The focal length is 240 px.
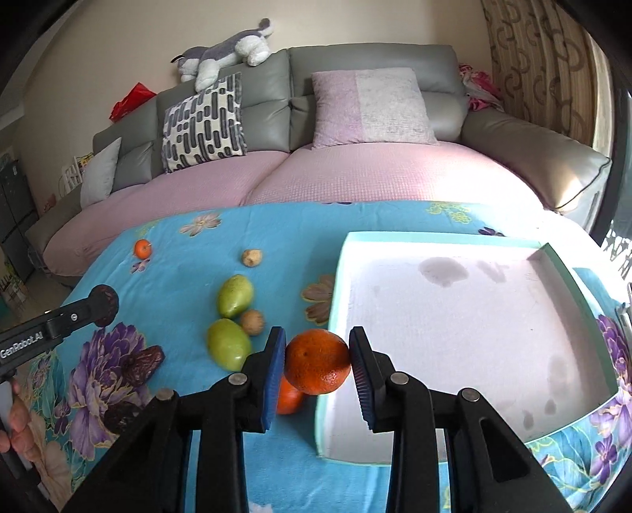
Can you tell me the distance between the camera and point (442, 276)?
0.794 feet

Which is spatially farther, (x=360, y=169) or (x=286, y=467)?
(x=360, y=169)

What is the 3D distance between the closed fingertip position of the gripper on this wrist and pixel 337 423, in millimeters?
78

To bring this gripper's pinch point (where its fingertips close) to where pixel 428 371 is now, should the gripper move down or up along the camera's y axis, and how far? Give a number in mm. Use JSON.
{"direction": "down", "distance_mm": 44}

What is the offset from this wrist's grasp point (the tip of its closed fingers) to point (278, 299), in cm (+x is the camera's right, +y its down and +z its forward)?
(-4.0, -0.7, 12.8)

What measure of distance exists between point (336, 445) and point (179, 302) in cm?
24.1

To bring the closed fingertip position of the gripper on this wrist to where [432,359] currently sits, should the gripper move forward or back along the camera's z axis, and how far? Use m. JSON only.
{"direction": "forward", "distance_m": 0.046}

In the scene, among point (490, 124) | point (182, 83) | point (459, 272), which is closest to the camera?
point (459, 272)

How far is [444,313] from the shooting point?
0.21 m

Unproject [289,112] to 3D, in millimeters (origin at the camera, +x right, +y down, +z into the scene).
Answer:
(-108, -672, 858)

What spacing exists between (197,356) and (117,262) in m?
0.33

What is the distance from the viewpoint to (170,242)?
1.253ft

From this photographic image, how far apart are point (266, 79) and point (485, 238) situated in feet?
3.53

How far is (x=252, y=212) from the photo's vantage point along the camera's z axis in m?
0.41

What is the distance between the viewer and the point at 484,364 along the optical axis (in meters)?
0.16

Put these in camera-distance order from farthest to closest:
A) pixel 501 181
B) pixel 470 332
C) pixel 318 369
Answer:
pixel 501 181 → pixel 470 332 → pixel 318 369

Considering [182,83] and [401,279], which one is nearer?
[401,279]

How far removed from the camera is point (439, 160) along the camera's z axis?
494 mm

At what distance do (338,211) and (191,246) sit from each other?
0.25 m

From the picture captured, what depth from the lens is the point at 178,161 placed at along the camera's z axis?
77.7cm

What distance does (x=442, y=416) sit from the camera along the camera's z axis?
0.06 metres

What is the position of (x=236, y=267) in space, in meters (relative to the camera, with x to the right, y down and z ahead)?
(-0.103, -0.005, 0.305)

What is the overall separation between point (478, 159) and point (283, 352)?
0.71 m

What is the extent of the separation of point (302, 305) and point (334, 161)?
17.31 inches

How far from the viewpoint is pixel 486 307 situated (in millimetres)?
201

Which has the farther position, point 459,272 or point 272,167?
point 272,167

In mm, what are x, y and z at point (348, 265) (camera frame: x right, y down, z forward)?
(35, -6, 257)
